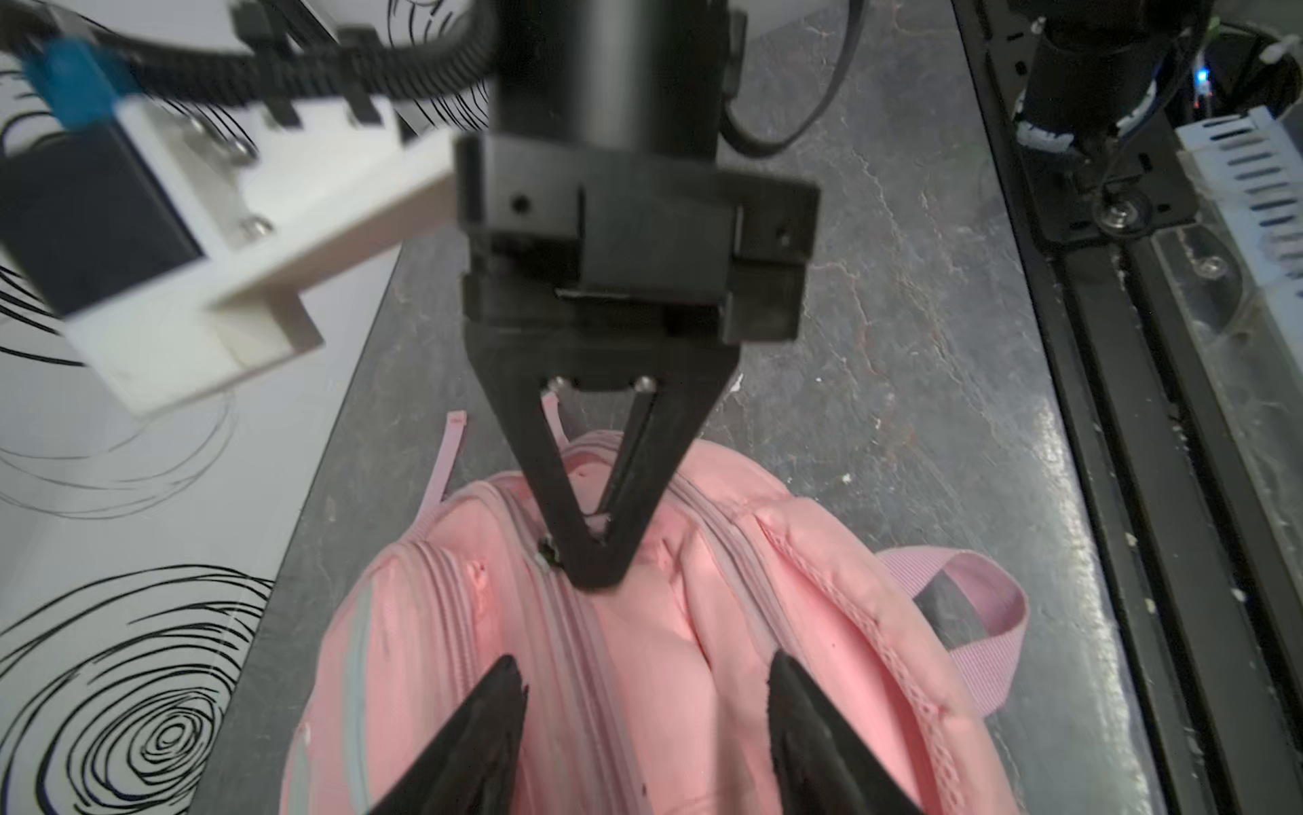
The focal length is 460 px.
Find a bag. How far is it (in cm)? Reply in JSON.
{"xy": [645, 660], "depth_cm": 13.6}
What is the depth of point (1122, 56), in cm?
25.0
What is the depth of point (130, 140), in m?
0.079
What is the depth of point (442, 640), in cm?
14.2
